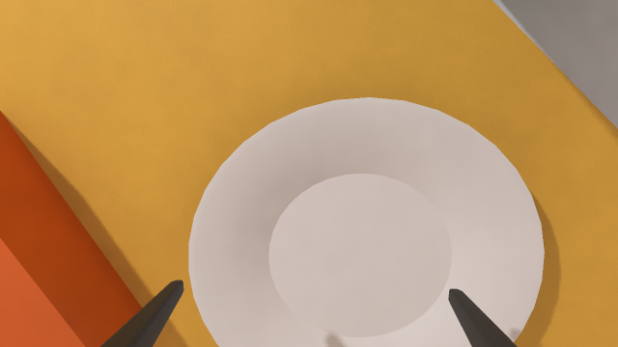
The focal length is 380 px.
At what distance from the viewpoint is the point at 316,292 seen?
0.170 metres

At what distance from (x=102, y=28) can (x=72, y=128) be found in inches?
1.73

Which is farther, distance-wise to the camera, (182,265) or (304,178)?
(182,265)

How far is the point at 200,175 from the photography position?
0.531ft

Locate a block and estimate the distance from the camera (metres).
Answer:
[50,262], 0.148 metres

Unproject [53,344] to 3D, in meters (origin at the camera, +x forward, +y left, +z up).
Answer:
(0.146, 0.099, -0.066)

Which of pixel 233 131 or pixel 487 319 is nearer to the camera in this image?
pixel 487 319

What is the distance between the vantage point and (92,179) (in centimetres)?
16.5

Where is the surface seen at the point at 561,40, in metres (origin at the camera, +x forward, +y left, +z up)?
(0.141, -0.094, 0.050)

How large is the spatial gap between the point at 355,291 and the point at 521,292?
67mm

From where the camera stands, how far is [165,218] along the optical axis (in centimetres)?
16.8

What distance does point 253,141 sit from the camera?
140 mm

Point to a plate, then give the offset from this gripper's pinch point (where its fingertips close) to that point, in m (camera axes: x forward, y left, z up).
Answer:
(363, 231), offset (0.045, -0.021, 0.011)

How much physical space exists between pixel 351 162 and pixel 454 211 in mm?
47

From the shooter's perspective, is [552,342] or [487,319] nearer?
[487,319]

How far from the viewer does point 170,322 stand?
18.3 cm

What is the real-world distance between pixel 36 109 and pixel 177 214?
72 millimetres

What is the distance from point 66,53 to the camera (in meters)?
0.151

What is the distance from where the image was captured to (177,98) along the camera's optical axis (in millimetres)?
153
